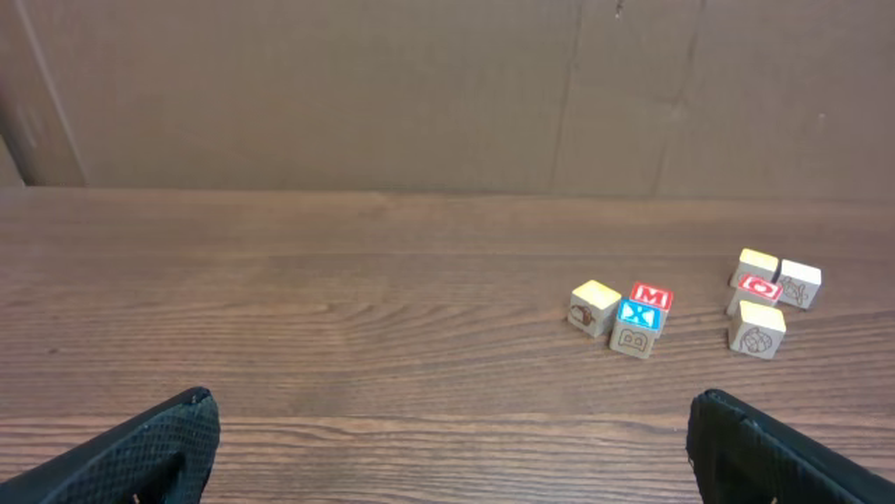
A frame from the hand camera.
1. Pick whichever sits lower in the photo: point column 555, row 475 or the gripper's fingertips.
Point column 555, row 475
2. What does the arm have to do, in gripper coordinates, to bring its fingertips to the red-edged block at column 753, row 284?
26.3 cm right / 12.4 cm down / 26.8 cm forward
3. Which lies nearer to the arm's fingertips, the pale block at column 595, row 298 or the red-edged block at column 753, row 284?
The pale block
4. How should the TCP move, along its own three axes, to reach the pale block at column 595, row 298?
11.7 cm right / 12.0 cm down / 23.9 cm forward
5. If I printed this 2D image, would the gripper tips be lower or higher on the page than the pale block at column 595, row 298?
Lower
